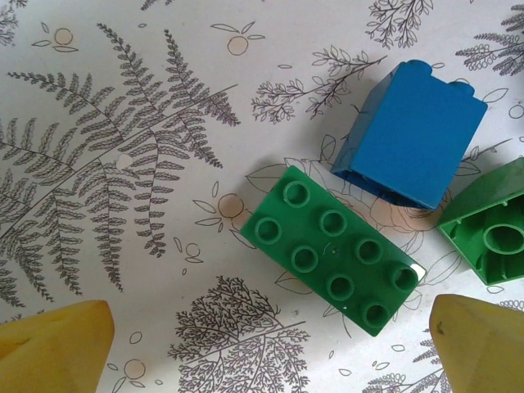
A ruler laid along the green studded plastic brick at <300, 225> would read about 0.063 meters.
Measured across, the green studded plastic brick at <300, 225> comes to 0.031 meters.
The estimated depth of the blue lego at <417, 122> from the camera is 0.101 meters.
